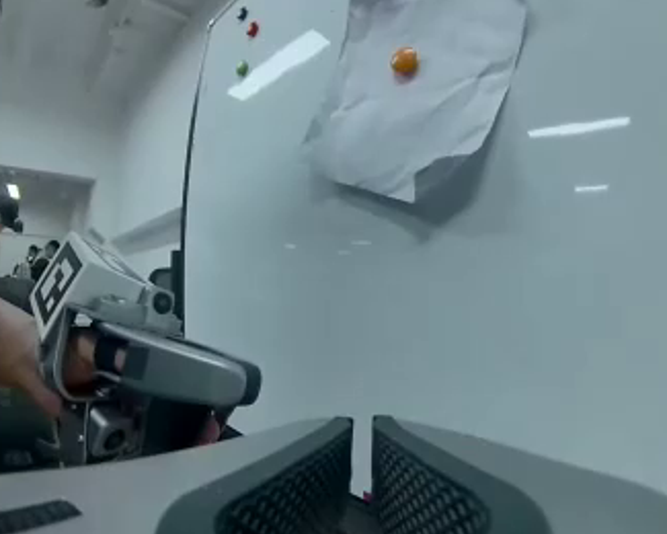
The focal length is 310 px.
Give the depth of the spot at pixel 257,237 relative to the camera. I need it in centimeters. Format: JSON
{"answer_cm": 44.0}
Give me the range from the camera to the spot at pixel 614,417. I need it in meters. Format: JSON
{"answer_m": 0.157}
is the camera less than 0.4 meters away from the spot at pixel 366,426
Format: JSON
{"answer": true}
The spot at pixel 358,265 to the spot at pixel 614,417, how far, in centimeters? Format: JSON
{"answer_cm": 26.1}
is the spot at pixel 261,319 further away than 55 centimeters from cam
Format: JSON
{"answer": false}
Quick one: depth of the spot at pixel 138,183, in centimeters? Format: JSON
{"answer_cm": 222.4}
